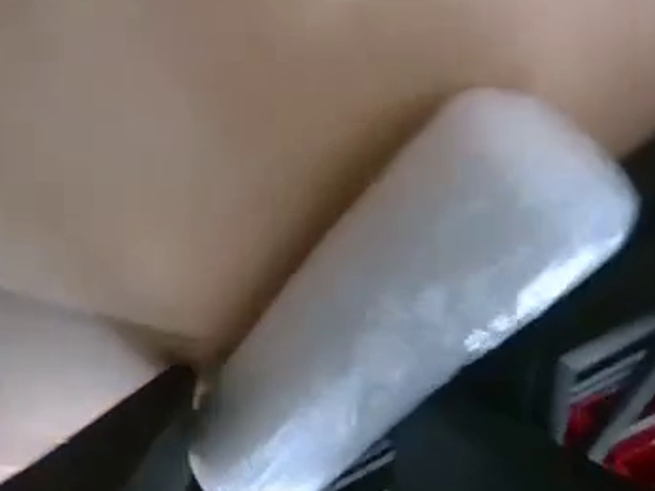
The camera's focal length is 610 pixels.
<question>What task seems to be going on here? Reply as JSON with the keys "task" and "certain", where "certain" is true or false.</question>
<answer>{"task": "picking up or handling a shiny white cylindrical object", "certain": false}</answer>
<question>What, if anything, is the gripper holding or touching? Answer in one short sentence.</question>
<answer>It seems to be holding or touching a shiny, whitish, roll-shaped object, though the contact isn't clear.</answer>
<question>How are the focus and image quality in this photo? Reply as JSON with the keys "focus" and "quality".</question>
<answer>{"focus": "soft and blurry", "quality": "low, with little fine detail"}</answer>
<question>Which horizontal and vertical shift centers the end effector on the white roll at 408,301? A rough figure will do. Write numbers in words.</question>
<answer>zero inches right / one inch up</answer>
